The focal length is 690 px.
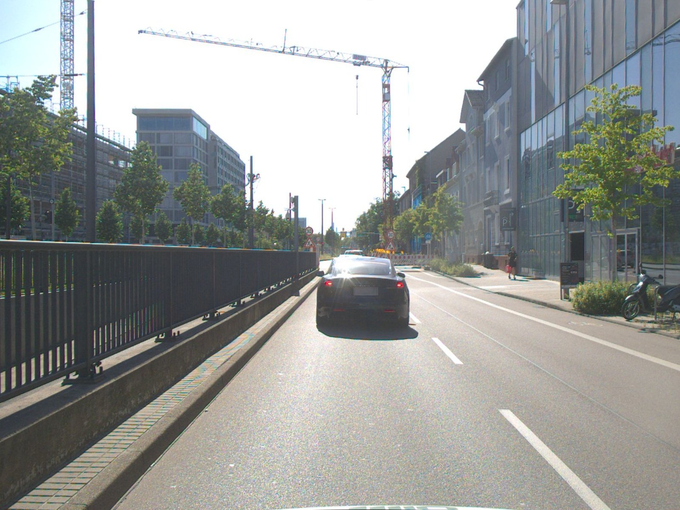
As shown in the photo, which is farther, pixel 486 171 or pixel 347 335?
pixel 486 171

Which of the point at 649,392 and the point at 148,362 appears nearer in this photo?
the point at 148,362

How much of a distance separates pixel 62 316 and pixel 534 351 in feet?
26.5

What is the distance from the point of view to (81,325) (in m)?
5.17

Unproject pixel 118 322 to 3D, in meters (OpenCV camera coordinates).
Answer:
(-1.89, 0.55, 5.96)

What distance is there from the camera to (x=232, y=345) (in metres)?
10.0

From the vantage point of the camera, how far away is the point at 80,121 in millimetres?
20245

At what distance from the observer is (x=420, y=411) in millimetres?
6653

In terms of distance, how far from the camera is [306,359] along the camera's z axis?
32.7 feet

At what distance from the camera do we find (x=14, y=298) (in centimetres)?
415

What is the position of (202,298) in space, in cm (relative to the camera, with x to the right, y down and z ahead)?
(-187, 56, 941)

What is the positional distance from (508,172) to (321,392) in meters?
43.8

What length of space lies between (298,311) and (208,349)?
9068 millimetres

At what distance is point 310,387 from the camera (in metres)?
7.84

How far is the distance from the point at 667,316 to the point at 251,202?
46955 mm

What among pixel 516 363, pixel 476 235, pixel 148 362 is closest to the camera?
pixel 148 362

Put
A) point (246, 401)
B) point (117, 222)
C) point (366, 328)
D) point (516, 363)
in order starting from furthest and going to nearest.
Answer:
point (117, 222)
point (366, 328)
point (516, 363)
point (246, 401)

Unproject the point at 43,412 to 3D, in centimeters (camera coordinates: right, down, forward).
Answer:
(-183, 93, 433)

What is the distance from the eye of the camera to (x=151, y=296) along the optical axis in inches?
274

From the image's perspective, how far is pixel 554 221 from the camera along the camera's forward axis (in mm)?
38049

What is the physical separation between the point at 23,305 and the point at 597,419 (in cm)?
509

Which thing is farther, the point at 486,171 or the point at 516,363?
the point at 486,171

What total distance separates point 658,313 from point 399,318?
22.6 ft
